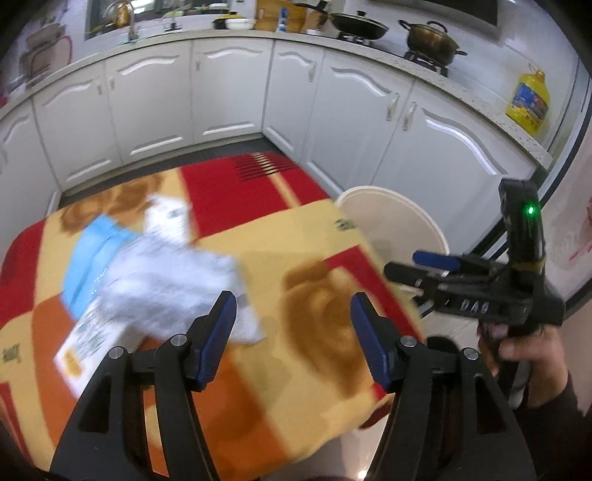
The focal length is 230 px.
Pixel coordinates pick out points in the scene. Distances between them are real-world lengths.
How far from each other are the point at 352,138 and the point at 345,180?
0.625 ft

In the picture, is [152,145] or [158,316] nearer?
[158,316]

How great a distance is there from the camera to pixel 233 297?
0.374ft

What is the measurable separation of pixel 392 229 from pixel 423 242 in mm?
92

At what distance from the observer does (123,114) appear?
0.791m

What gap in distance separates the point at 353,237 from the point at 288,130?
42.33 inches

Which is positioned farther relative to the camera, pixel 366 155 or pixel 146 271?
pixel 366 155

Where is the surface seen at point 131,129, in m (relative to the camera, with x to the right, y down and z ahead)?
(-0.861, -0.604, 0.883)

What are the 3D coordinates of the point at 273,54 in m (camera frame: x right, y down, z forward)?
(-0.107, -1.062, 0.968)

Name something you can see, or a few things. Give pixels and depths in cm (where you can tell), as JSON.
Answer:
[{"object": "blue sheet", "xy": [93, 252]}, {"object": "bin", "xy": [400, 218], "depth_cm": 50.8}, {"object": "small carton", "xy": [167, 217], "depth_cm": 22.3}, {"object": "yellow oil jug", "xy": [529, 100]}]

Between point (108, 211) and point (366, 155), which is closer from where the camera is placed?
point (108, 211)

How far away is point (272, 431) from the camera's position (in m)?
0.134

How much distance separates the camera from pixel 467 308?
0.123 metres

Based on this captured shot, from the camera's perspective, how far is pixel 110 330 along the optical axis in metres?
0.107

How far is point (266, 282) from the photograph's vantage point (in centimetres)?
22.1

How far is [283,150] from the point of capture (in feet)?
4.121

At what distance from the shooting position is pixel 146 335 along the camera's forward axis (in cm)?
12.7

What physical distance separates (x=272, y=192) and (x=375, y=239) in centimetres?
37.7
